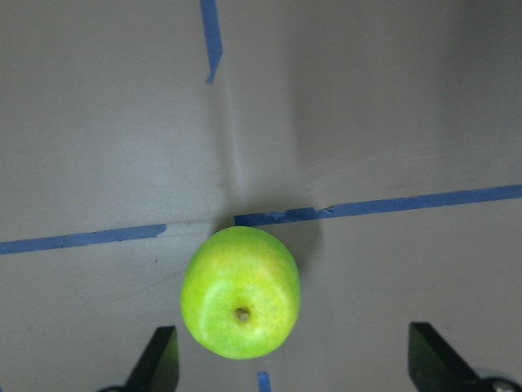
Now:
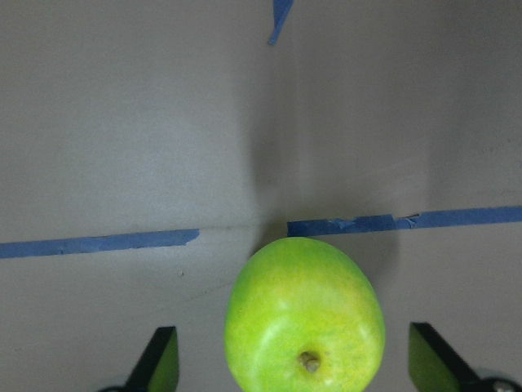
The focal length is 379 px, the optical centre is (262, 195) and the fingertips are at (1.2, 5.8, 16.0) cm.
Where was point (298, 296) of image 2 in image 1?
[228, 264]
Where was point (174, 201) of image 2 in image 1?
[146, 202]
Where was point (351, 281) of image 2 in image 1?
[270, 253]
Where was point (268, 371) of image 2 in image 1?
[211, 321]
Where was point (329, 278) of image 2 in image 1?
[251, 250]
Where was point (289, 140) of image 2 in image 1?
[229, 152]
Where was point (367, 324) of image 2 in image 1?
[279, 283]
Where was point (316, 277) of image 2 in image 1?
[242, 250]
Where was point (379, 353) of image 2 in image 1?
[292, 306]
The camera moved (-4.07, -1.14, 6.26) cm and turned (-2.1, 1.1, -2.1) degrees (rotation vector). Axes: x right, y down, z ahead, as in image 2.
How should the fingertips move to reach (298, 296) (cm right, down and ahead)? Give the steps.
Same point in image 1: (228, 264)
Lens distortion: small
Without the rotation = (228, 264) rotated by (2.1, -1.1, 2.1) degrees = (219, 248)
Disparity in x = 219 - 298 = -79 px
Pixels from centre = 219 - 262 = -43 px
Depth = (focal length * move right - pixels from centre * move ahead) / disparity = (379 * (-4.07) - (-43) * 6.26) / (-79) = (-1542.53 - (-269.18)) / (-79) = -1273.35 / (-79) = 16.1 cm
Right of the camera = (x - centre x) * depth / focal length = (298 - 262) * 16.1 / 379 = 1.5 cm
Down from the camera = (y - centre y) * depth / focal length = (296 - 195) * 16.1 / 379 = 4.3 cm
From the fingertips = (right, down, depth) - fingertips = (1.5, 4.3, 16.1) - (1.2, 5.8, 16.0) = (0.3, -1.5, 0.1) cm
Between the fingers? maybe
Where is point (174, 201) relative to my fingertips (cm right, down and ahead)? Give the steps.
Same point in image 1: (146, 202)
Lens distortion: small
Without the rotation = (146, 202) rotated by (2.1, -1.1, 2.1) degrees = (138, 184)
Disparity in x = 138 - 174 = -36 px
Pixels from centre = 138 - 262 = -124 px
Depth = (focal length * move right - pixels from centre * move ahead) / disparity = (379 * (-4.07) - (-124) * 6.26) / (-36) = (-1542.53 - (-776.24)) / (-36) = -766.29 / (-36) = 21.3 cm
Right of the camera = (x - centre x) * depth / focal length = (174 - 262) * 21.3 / 379 = -4.9 cm
Down from the camera = (y - centre y) * depth / focal length = (201 - 195) * 21.3 / 379 = 0.3 cm
From the fingertips = (right, down, depth) - fingertips = (-4.9, 0.3, 21.3) - (1.2, 5.8, 16.0) = (-6.1, -5.5, 5.3) cm
Between the fingers? no
